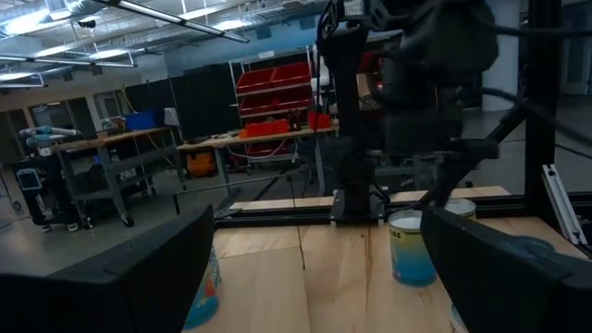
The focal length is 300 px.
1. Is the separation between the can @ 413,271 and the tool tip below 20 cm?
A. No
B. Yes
A. No
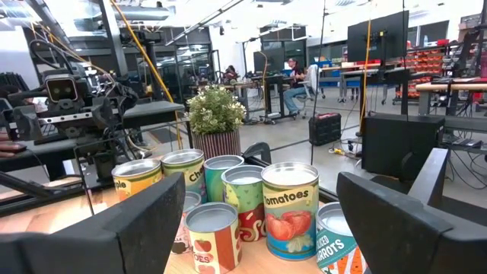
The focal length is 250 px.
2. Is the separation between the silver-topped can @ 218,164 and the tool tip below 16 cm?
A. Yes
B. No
B. No
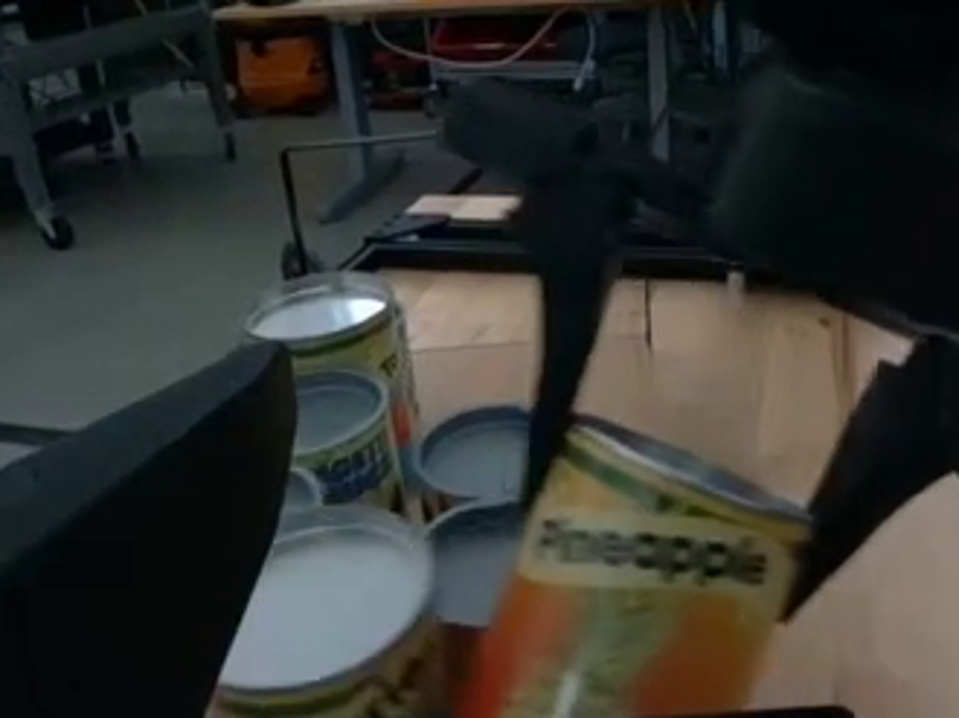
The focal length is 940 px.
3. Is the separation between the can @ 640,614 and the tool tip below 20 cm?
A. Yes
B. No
A. Yes
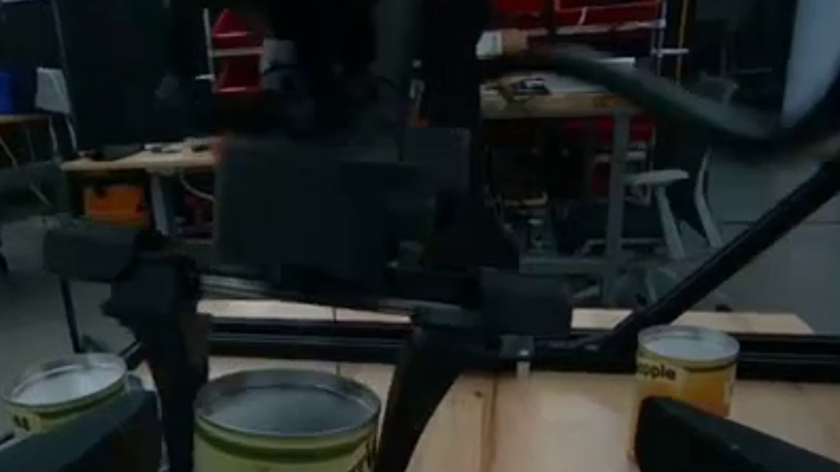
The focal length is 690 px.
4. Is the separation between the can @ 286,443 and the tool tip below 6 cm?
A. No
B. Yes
A. No
